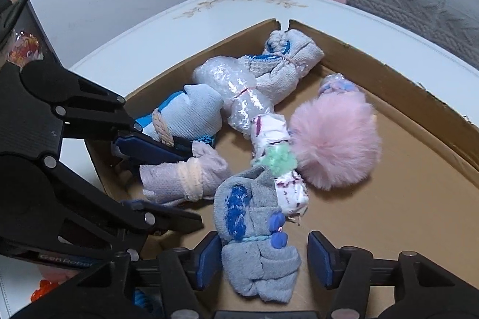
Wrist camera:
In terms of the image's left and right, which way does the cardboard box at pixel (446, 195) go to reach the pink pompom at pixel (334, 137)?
left
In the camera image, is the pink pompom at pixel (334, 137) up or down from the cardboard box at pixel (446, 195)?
up
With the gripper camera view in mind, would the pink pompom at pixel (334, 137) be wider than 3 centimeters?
yes
